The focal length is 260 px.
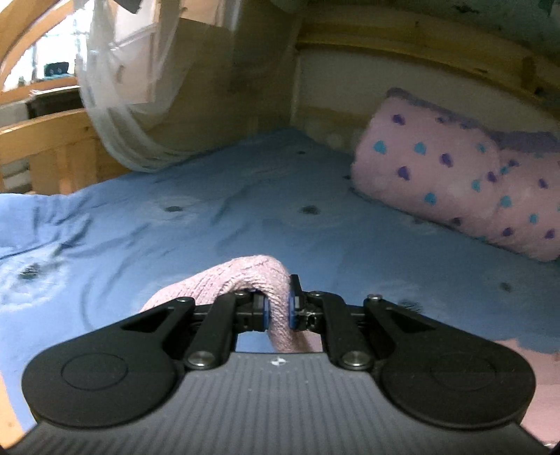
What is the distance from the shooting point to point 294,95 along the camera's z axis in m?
1.29

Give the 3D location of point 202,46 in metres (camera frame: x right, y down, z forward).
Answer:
(-0.262, -0.576, 0.710)

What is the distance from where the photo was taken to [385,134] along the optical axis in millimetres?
714

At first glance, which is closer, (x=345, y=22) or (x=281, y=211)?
(x=281, y=211)

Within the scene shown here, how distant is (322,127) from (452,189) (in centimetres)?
85.0

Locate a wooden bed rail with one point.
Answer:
(46, 147)

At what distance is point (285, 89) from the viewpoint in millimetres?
1206

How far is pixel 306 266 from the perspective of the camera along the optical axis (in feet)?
1.67

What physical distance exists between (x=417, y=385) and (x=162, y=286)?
0.43 meters

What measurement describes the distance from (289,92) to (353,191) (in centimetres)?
67.8

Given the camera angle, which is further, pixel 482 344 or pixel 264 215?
pixel 264 215

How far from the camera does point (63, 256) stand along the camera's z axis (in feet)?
1.34

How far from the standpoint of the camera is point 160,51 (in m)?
0.59

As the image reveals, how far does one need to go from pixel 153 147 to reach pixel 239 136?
434 mm

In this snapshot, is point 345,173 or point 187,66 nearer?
point 187,66

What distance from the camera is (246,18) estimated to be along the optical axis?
78.9cm

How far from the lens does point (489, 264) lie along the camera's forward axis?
58.2 centimetres

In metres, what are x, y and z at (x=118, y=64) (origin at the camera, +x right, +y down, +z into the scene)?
(-0.461, -0.441, 0.542)
